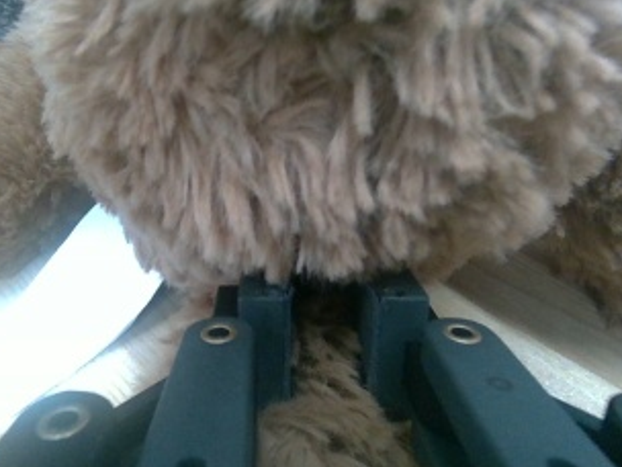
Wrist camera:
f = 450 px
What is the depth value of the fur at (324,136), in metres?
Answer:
Approximately 0.068 m.
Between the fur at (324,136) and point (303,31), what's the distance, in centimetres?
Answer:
Approximately 1.5 cm.
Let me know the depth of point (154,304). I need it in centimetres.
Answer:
Approximately 12.4 cm.
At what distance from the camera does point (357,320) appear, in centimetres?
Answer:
Approximately 8.8 cm.
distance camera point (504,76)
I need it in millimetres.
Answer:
Approximately 64 mm.
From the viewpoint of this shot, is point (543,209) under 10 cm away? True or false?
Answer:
True.
